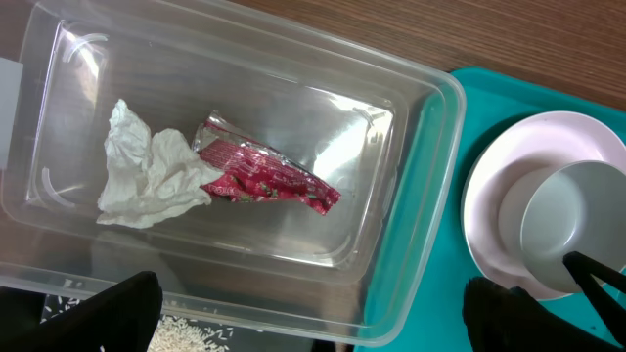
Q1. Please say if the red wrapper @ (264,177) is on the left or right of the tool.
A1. Left.

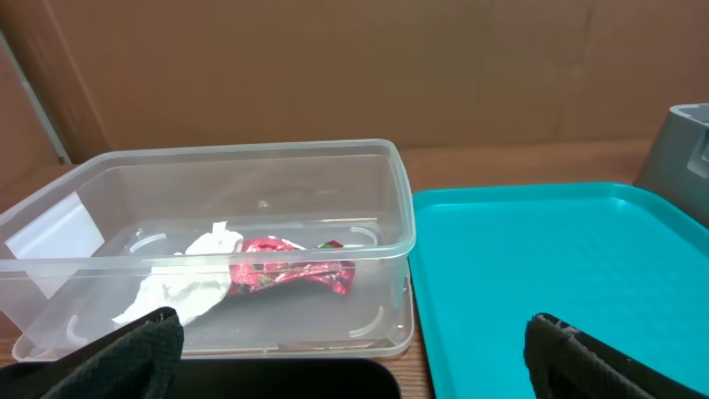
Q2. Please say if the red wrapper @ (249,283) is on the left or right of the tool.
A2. Left.

